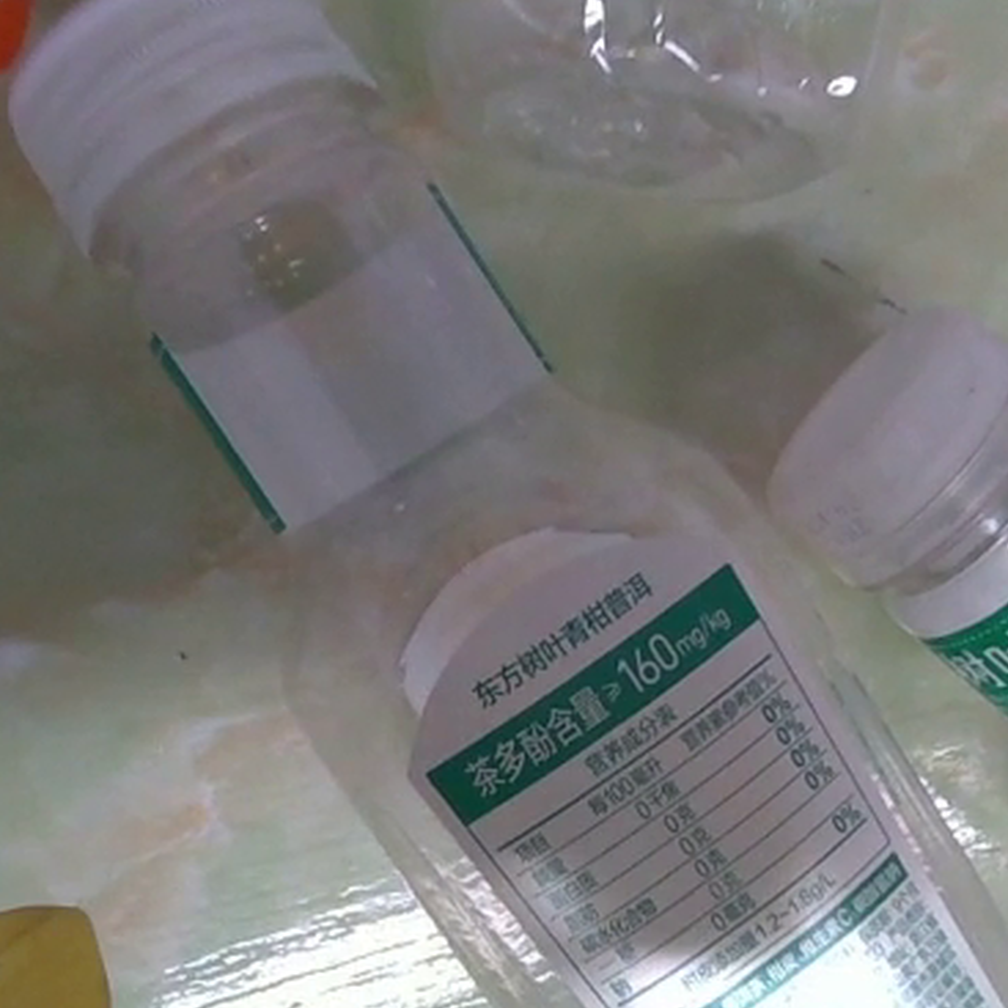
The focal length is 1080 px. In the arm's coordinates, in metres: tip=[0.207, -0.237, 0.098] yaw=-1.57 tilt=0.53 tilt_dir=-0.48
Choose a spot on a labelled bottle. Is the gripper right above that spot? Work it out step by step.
Labelled bottle: pixel (583, 784)
Where the gripper would land: (584, 831)
Gap right in the image ~ 0.000 m
Gap up in the image ~ 0.005 m
Image right, in the arm's axes = (cos(yaw), sin(yaw)) = (cos(-1.57), sin(-1.57)) = (0.001, -1.000)
Image up, in the arm's axes = (-sin(yaw), cos(yaw)) = (1.000, 0.001)
Move = gap right * image right + gap up * image up = 0.000 * (0.001, -1.000) + 0.005 * (1.000, 0.001) = (0.005, 0.000) m
Goal = tip + move = (0.207, -0.237) + (0.005, 0.000) = (0.212, -0.237) m
Length of the move = sqrt(0.005**2 + 0.000**2) = 0.005 m
Lined up (within 0.02 m)? 0.005 < 0.02, so yes
